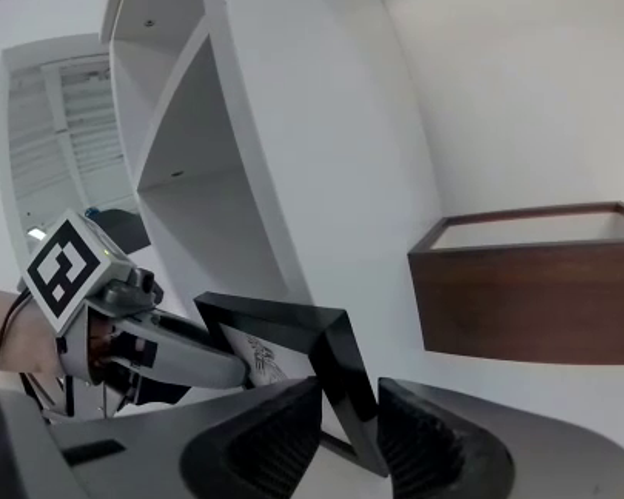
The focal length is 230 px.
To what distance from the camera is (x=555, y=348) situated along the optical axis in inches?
4.00

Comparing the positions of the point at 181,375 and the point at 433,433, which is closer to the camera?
the point at 433,433

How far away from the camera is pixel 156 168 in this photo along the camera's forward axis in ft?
0.740

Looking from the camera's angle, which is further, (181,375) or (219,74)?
(181,375)

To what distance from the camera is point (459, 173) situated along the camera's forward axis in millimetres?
237

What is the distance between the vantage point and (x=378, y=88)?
6.31 inches

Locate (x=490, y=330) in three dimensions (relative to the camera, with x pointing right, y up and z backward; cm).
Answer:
(13.1, -6.0, -13.5)

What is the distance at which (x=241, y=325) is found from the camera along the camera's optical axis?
133 mm

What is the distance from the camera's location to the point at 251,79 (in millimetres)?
84

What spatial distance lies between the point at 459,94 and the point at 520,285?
22.5 cm

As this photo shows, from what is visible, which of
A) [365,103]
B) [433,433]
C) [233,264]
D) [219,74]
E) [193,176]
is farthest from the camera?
[233,264]

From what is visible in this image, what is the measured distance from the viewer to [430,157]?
241 mm

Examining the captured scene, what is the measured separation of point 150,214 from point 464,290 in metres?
0.354

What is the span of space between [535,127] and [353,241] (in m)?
0.246

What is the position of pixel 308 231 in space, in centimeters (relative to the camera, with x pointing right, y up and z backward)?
(-0.1, 0.8, -10.2)

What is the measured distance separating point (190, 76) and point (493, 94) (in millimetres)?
279

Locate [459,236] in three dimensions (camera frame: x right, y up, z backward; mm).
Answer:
(130, 13, -179)

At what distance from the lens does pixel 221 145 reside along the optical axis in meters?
0.235

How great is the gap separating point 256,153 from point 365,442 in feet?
0.473

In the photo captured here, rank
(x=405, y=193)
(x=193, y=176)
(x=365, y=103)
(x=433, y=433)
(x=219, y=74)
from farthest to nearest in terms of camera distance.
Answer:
(x=193, y=176) → (x=405, y=193) → (x=365, y=103) → (x=219, y=74) → (x=433, y=433)

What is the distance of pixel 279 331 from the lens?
108 millimetres

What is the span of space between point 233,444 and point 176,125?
19.9 centimetres

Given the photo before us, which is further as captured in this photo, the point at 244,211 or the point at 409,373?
the point at 244,211
